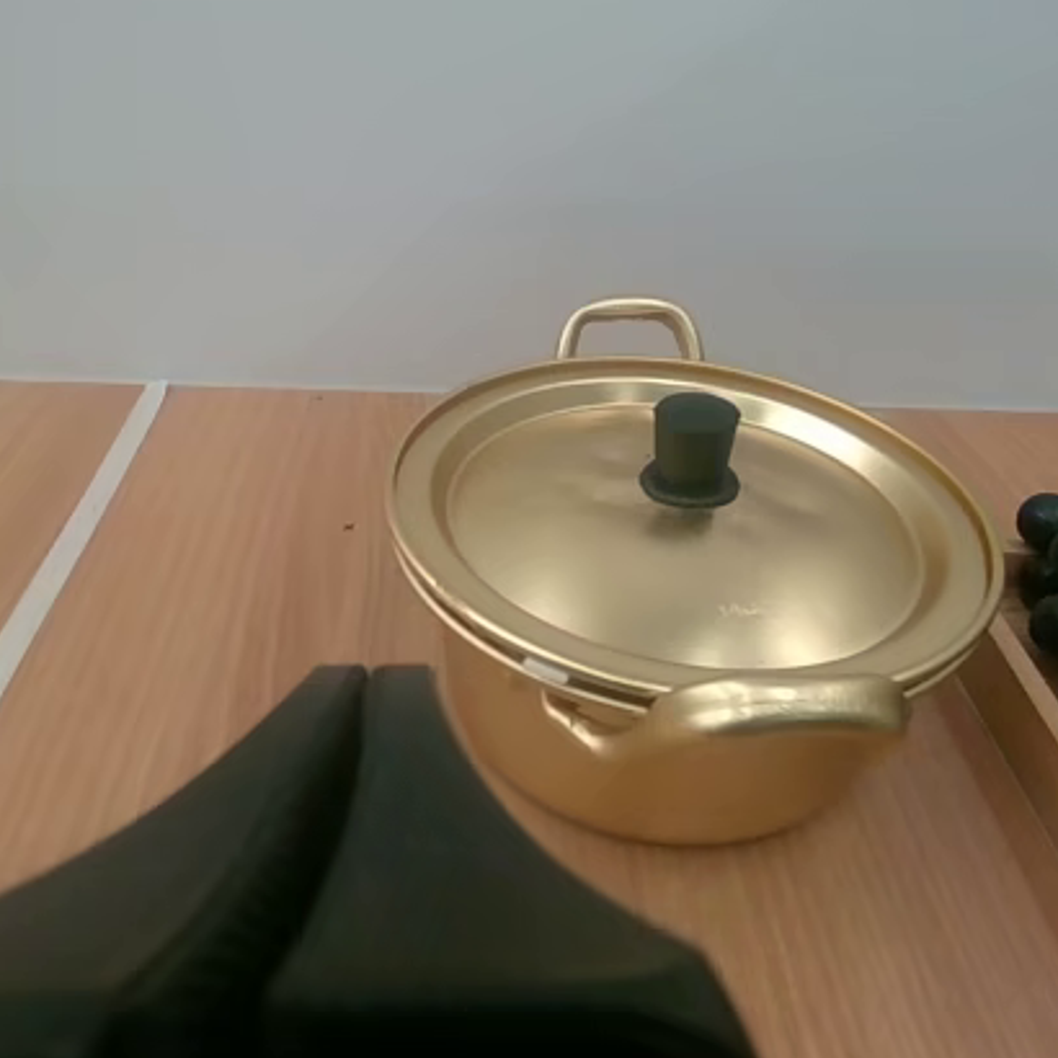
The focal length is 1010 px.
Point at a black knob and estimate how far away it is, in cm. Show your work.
Pixel: (692, 450)
Edge pixels: (688, 393), (688, 507)
Span in pixels = 507 - 393 = 114 px
Actual span: about 3.1 cm
Distance from the camera = focal length * actual span / span in pixels = 1010 * 3.1 / 114 = 27.5 cm
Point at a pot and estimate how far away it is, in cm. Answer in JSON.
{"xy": [687, 612], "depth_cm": 24.6}
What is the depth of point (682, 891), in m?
0.262
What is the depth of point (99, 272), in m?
0.466
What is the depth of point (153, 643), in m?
0.334
